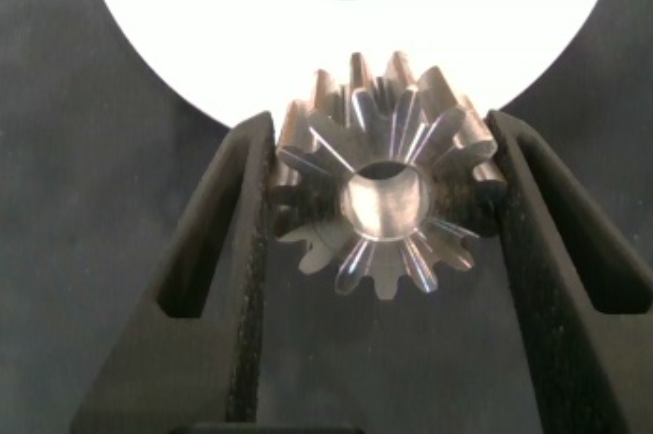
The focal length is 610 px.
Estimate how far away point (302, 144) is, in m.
0.107
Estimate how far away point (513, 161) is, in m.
0.103
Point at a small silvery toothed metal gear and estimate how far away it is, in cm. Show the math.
Pixel: (384, 180)
Edges: (338, 291), (427, 71)
Size in pixels = √((427 − 338)² + (291 − 71)²) = 237 px
Real size ≈ 4.6 cm
Distance = focal length × real size ÷ size in pixels = 610 × 4.6 ÷ 237 = 11.8 cm
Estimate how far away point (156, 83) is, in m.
0.180
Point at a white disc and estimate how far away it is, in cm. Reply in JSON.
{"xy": [234, 34], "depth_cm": 16.4}
